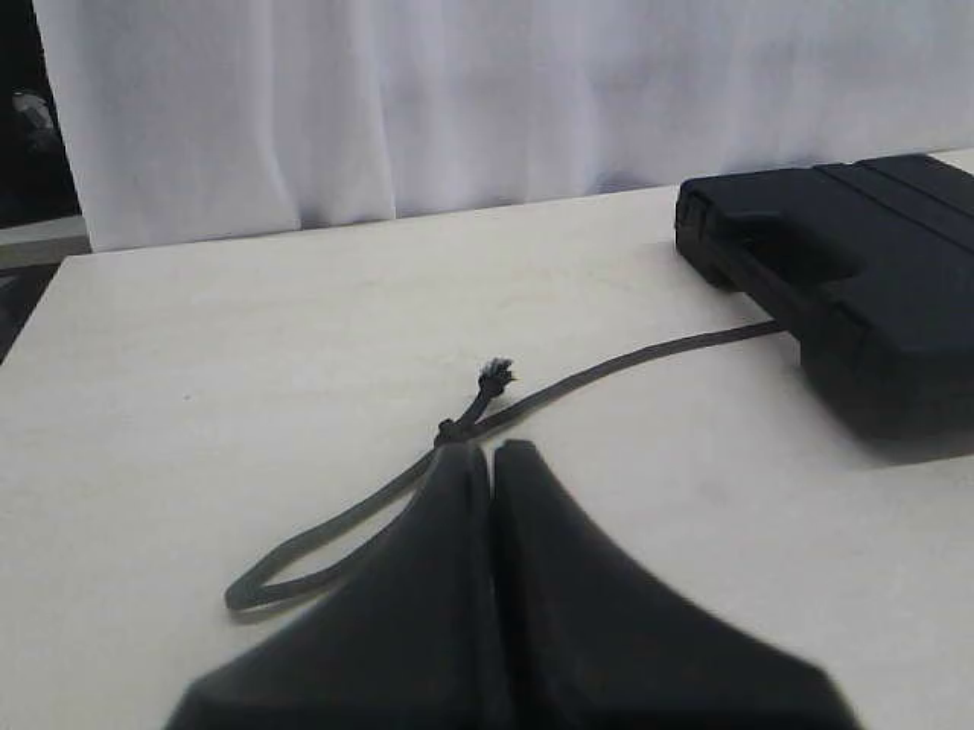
- the small knot @ 495,373 along-axis offset from fingertips: 30.3 centimeters
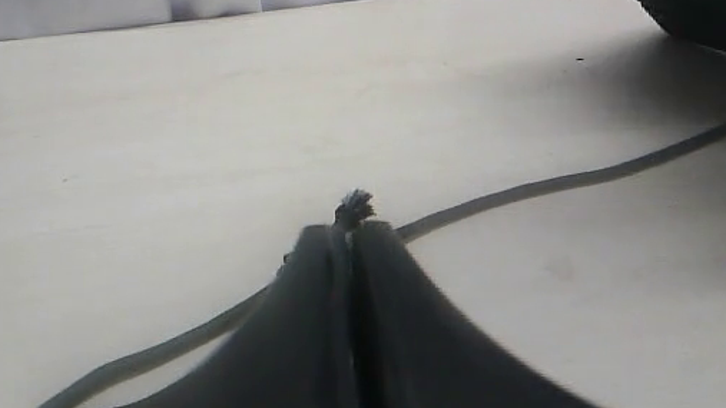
- the small knot @ 354,208 along-axis offset from fingertips: 26.3 centimeters
